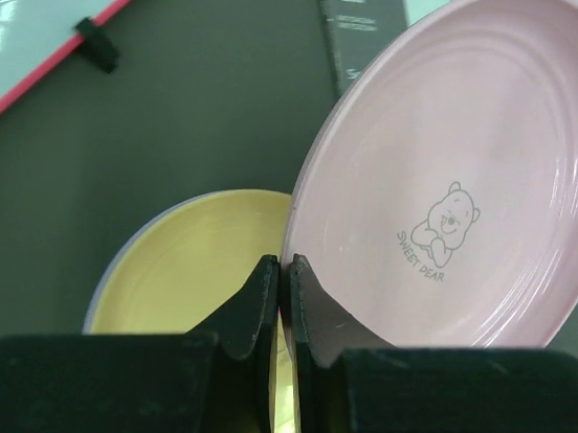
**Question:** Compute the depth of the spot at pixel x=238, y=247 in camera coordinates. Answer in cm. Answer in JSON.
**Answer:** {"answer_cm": 28.2}

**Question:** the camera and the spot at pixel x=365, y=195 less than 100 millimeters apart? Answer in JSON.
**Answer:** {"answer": false}

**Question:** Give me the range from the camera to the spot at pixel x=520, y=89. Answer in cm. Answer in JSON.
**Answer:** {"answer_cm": 18.5}

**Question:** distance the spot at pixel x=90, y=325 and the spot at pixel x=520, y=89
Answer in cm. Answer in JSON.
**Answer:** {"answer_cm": 24.6}

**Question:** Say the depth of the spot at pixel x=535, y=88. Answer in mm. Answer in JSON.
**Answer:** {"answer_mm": 188}

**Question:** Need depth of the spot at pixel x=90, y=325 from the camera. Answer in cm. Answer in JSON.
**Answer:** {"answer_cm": 22.0}

